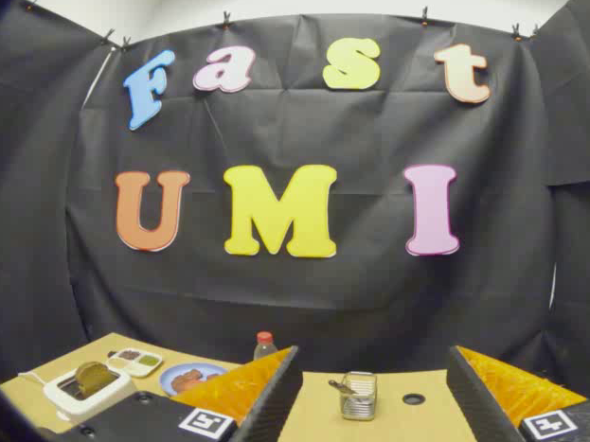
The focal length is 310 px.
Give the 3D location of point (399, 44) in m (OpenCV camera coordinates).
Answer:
(0.321, -0.728, 0.871)

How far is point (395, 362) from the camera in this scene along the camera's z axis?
870 millimetres

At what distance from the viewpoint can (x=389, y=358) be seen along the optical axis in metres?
0.872

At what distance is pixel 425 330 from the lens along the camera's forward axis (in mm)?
861

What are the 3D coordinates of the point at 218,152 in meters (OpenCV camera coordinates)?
(-0.270, -0.255, 0.988)

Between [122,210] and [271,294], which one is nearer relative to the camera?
[271,294]

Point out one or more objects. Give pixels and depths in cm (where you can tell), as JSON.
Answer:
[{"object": "blue plate", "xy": [190, 378], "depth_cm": 69.6}, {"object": "wire holder", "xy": [358, 397]}, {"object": "small compartment tray", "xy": [135, 361]}, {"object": "white toaster", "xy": [85, 388]}, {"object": "red-capped bottle", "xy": [264, 344], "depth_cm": 60.0}]

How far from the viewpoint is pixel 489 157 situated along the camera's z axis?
0.780 meters

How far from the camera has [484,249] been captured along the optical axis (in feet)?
2.640

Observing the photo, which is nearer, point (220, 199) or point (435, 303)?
point (435, 303)

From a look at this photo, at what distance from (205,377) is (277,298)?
374mm

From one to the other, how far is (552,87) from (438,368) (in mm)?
1186

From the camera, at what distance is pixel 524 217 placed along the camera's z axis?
73.7 centimetres

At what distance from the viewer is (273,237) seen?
95.3cm

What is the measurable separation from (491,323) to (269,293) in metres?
0.728

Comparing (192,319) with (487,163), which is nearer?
(487,163)

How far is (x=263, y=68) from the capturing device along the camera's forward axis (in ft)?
3.188

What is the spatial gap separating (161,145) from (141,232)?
14.17 inches
